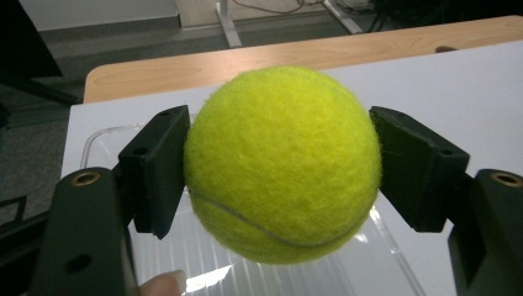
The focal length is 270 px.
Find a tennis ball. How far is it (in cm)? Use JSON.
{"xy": [281, 158], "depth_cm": 6.0}
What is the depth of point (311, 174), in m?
0.061
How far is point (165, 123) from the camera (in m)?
0.089
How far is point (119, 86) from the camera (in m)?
0.347
